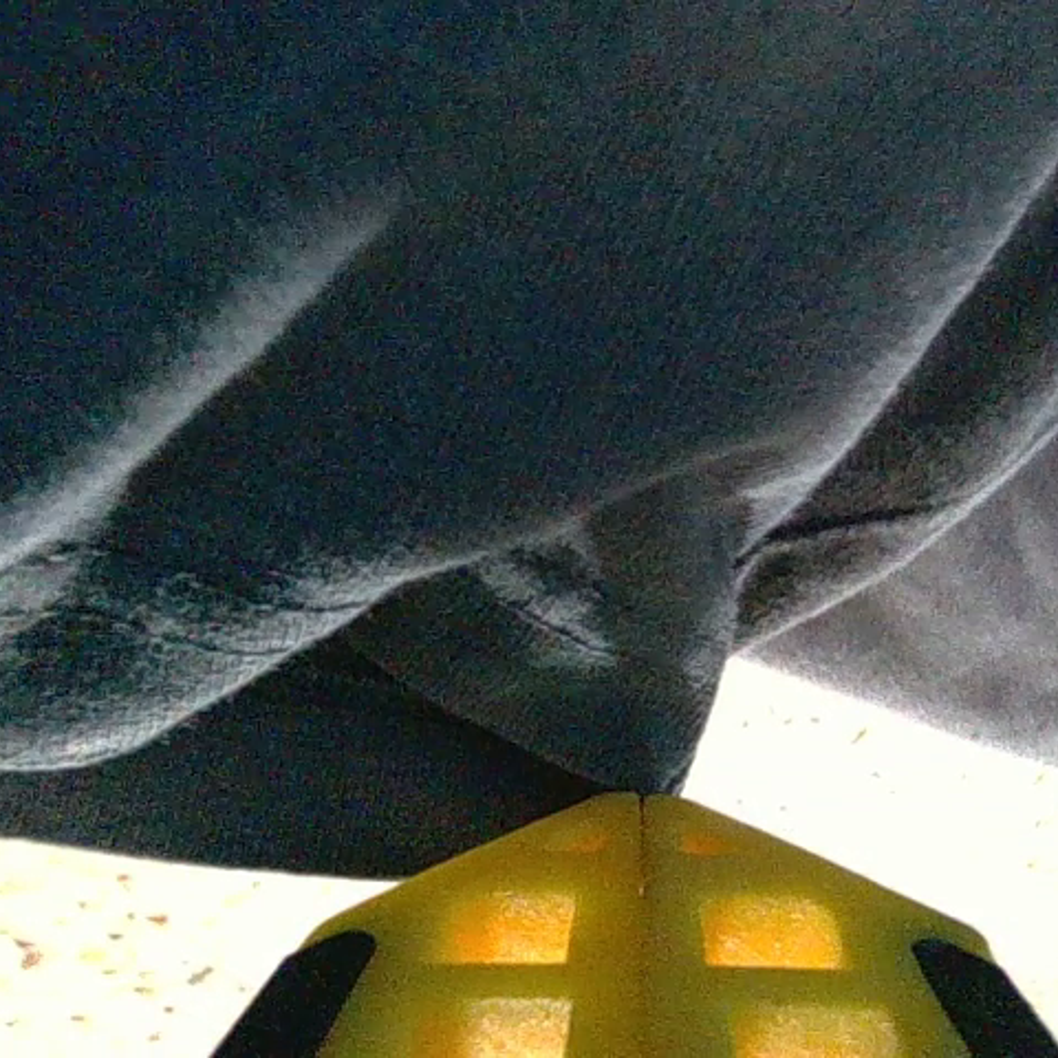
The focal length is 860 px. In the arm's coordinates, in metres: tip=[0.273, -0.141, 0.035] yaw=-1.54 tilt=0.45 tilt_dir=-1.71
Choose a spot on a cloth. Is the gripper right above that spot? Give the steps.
Cloth: at (587, 287)
Going straight down, the gripper lands at: (612, 790)
Error right in the image ~ -0.001 m
Error up in the image ~ 0.058 m
Image right, in the arm's axes = (cos(yaw), sin(yaw)) = (cos(-1.54), sin(-1.54)) = (0.031, -1.000)
Image up, in the arm's axes = (-sin(yaw), cos(yaw)) = (1.000, 0.031)
Move = error right * image right + error up * image up = -0.001 * (0.031, -1.000) + 0.058 * (1.000, 0.031) = (0.058, 0.003) m
New position = tip + move = (0.273, -0.141) + (0.058, 0.003) = (0.331, -0.138) m
Length of the move = sqrt(0.058**2 + 0.003**2) = 0.058 m
Lined up (within 0.02 m)? 0.058 >= 0.02, so no
